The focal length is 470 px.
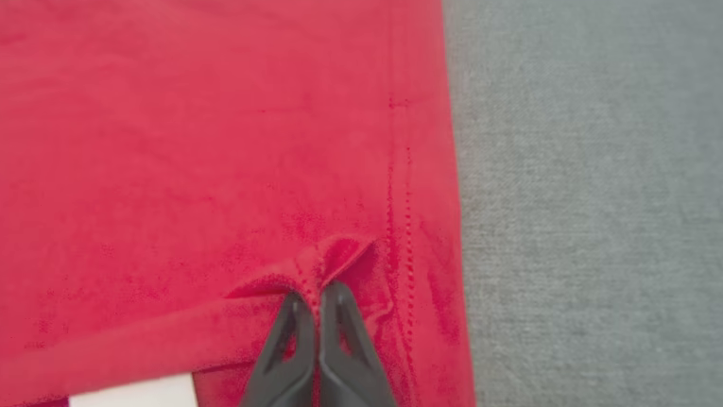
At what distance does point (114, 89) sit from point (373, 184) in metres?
0.107

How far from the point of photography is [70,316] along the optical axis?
0.117 meters

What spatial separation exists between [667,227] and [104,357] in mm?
143

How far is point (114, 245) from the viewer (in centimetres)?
12.9

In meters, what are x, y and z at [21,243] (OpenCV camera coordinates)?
(-0.105, 0.012, 0.132)

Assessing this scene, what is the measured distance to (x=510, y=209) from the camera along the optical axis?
127 mm

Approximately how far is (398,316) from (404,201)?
0.109 ft

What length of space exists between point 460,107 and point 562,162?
0.034 m

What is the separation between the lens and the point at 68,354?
4.27 inches

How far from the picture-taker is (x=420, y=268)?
4.64 inches

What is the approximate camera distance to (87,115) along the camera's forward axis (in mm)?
162

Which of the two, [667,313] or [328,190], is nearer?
[667,313]

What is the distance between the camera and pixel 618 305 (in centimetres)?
11.1

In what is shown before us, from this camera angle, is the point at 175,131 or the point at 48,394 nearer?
the point at 48,394

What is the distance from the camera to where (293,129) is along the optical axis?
0.493ft

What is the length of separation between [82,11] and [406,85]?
15.4 centimetres

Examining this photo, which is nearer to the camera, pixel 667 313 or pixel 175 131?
pixel 667 313

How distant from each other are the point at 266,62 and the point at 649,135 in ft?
0.397

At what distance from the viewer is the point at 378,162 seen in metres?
0.139

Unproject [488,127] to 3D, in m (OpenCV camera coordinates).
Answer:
(0.036, -0.022, 0.143)

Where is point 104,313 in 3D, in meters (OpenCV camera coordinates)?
(-0.070, 0.029, 0.117)
